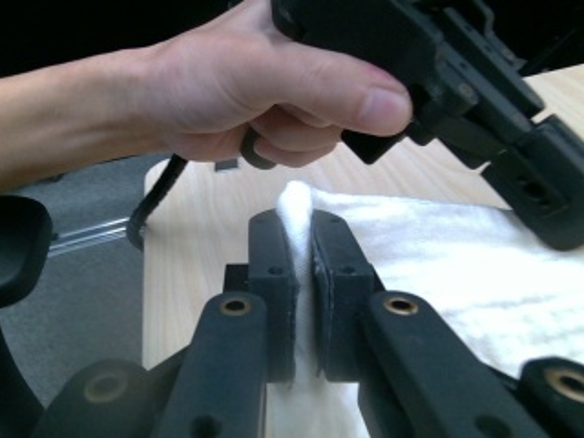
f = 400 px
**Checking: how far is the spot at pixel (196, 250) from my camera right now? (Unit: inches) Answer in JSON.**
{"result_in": 11.0}

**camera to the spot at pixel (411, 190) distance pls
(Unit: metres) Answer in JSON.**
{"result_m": 0.308}

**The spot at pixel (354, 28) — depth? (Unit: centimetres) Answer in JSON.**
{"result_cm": 12.0}

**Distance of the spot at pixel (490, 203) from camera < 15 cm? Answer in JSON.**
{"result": false}

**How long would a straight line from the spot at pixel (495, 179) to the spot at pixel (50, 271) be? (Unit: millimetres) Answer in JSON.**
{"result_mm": 1300}

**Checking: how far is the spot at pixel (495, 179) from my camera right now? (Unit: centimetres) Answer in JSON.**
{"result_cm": 15.3}

